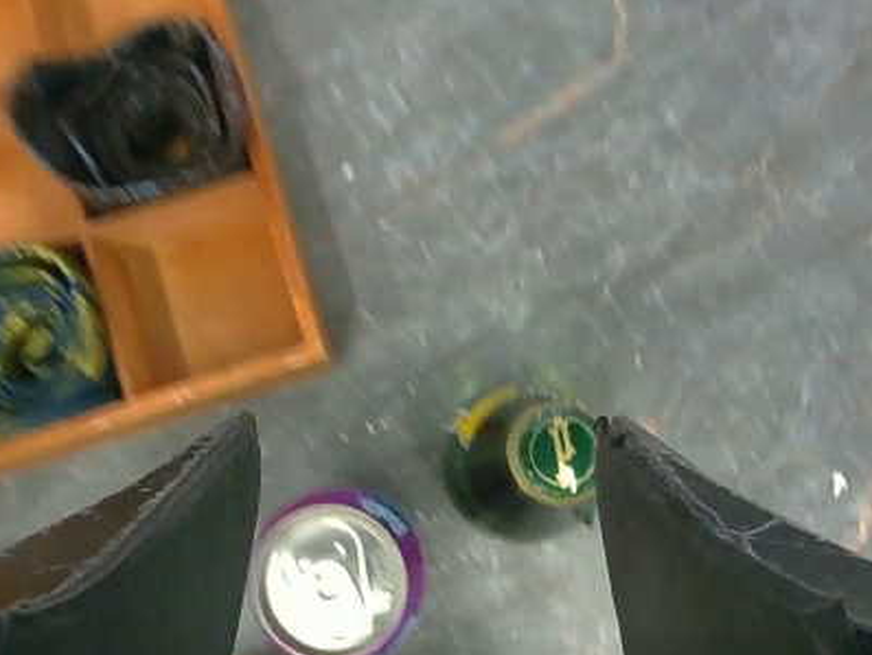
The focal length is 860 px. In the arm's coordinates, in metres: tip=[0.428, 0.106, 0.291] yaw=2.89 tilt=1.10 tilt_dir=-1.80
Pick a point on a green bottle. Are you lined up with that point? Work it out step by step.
Green bottle: pixel (520, 450)
Going straight down, the gripper lands at: (453, 503)
Offset right in the picture ≈ 0.022 m
Offset up in the picture ≈ 0.008 m
Picture right, in the arm's axes = (cos(yaw), sin(yaw)) = (cos(2.89), sin(2.89)) = (-0.969, 0.249)
Picture up, in the arm's axes = (-sin(yaw), cos(yaw)) = (-0.249, -0.969)
Move = offset right × picture right + offset up × picture up = 0.022 × (-0.969, 0.249) + 0.008 × (-0.249, -0.969) = (-0.023, -0.002) m
Target = tip + move = (0.428, 0.106) + (-0.023, -0.002) = (0.405, 0.104) m
Distance to move = √((-0.023)² + (-0.002)²) = 0.023 m
Lined up (within 0.02 m)? 0.023 ≥ 0.02, so no
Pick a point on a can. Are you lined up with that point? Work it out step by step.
Can: pixel (336, 566)
Going straight down, the gripper lands at: (453, 503)
Offset right in the picture ≈ -0.040 m
Offset up in the picture ≈ -0.026 m
Picture right, in the arm's axes = (cos(yaw), sin(yaw)) = (cos(2.89), sin(2.89)) = (-0.969, 0.249)
Picture up, in the arm's axes = (-sin(yaw), cos(yaw)) = (-0.249, -0.969)
Move = offset right × picture right + offset up × picture up = -0.040 × (-0.969, 0.249) + (-0.026) × (-0.249, -0.969) = (0.045, 0.015) m
Target = tip + move = (0.428, 0.106) + (0.045, 0.015) = (0.473, 0.121) m
Distance to move = √(0.045² + 0.015²) = 0.047 m
Lined up (within 0.02 m)? 0.047 ≥ 0.02, so no
